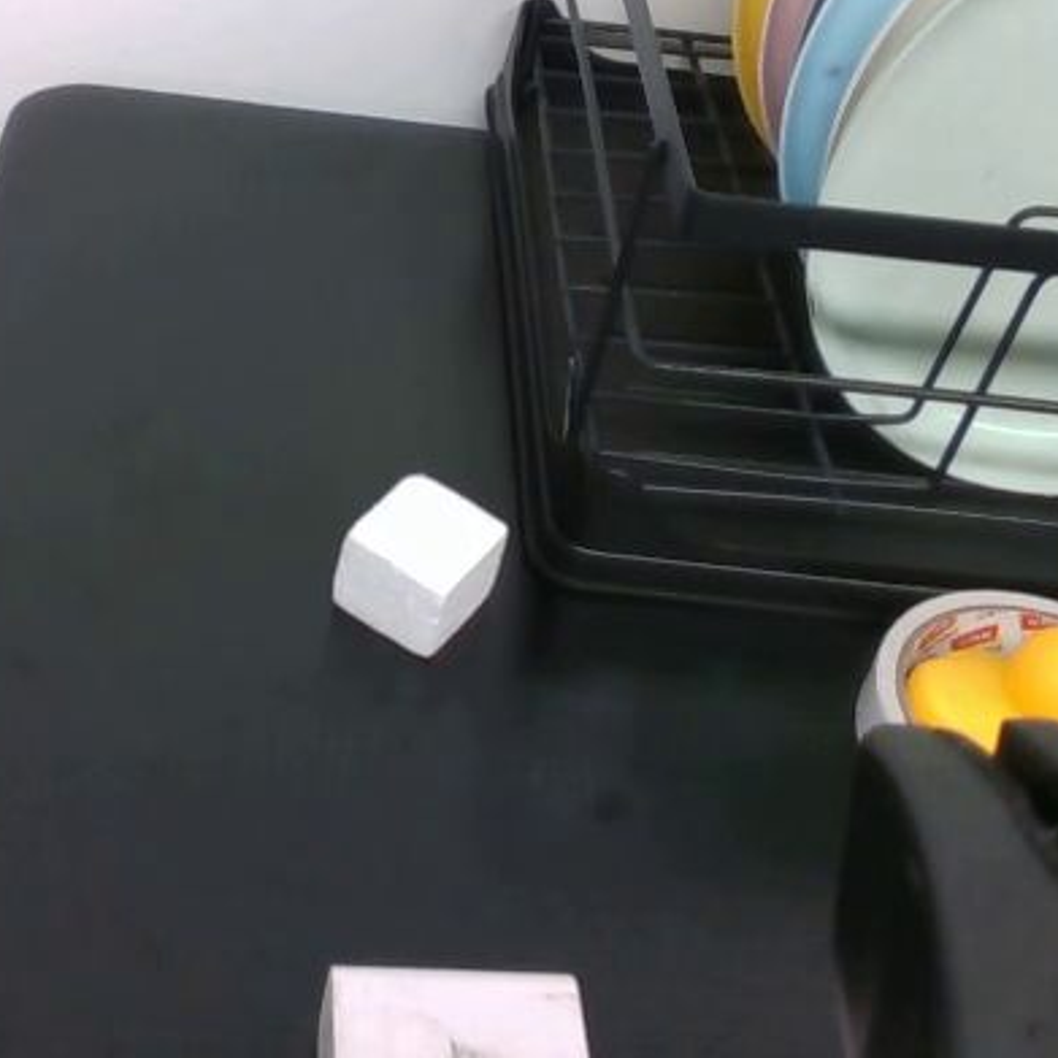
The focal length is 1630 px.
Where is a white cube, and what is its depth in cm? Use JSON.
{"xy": [420, 561], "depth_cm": 45.2}
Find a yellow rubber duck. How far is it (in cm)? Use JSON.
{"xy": [1021, 688], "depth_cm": 43.8}
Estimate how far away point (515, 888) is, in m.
0.40
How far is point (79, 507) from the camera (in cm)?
49.6
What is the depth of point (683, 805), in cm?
43.0
